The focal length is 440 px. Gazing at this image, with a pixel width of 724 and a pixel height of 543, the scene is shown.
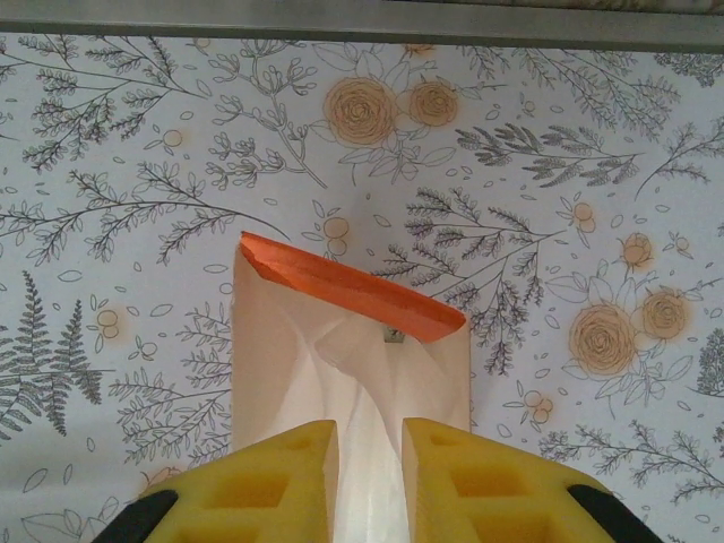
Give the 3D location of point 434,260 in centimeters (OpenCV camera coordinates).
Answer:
(3.7, -0.5, 23.4)

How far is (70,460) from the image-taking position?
0.653 ft

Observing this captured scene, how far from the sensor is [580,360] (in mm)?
238

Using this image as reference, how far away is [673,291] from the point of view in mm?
251

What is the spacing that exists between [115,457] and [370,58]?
23.9 cm

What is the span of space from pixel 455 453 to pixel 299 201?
0.174 meters

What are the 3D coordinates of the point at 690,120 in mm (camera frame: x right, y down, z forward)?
(198, -92, 266)

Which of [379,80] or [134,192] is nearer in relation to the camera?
[134,192]

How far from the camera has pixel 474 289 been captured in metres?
0.235

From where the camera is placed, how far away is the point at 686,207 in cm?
25.8

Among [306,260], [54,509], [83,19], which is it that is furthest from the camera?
[83,19]

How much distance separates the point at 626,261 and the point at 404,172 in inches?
5.37

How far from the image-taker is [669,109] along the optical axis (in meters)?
0.265

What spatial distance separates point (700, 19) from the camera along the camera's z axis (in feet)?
0.929

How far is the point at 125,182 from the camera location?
8.53 inches

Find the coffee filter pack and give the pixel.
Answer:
(352, 352)

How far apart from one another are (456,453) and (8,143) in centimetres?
25.1

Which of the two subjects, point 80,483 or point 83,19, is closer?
point 80,483
